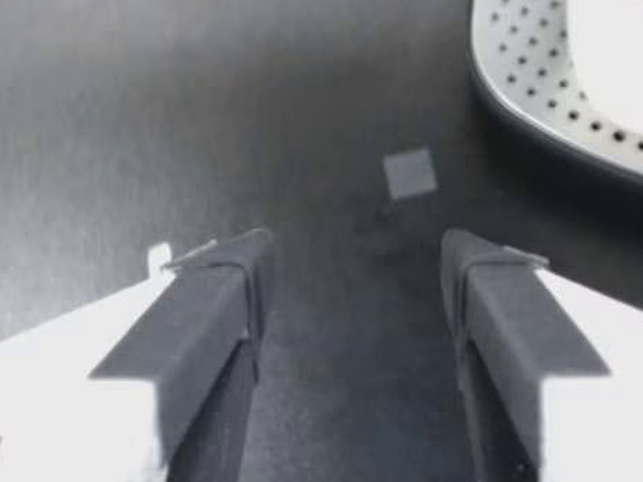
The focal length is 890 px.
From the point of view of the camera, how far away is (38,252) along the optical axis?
15.10 inches

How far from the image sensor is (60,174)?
15.61 inches

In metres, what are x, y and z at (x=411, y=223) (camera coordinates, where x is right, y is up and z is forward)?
(0.036, 0.007, 0.360)

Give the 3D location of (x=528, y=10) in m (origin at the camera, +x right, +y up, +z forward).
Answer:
(0.080, 0.089, 0.345)

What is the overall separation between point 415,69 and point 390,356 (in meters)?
0.127

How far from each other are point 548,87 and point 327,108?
0.098m

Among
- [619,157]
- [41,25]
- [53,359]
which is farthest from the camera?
[41,25]

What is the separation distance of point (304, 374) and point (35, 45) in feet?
0.681

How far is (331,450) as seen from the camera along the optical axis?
33.2cm

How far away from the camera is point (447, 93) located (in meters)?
0.378

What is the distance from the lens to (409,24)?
1.285 ft

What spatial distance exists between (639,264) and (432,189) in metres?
0.086

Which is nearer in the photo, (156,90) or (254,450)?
(254,450)

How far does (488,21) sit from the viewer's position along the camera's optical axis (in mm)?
345

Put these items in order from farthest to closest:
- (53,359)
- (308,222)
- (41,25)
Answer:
(41,25) → (308,222) → (53,359)

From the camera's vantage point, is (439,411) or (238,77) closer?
(439,411)

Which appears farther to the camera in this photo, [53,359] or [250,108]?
[250,108]

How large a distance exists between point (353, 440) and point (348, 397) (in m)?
0.017

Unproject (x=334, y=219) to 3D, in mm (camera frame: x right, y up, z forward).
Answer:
(5, 9, 367)

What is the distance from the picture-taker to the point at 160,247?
37.5 centimetres

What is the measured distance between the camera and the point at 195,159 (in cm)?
38.8

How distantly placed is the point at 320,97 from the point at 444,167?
0.064 meters

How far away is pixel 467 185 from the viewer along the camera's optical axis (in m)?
0.362
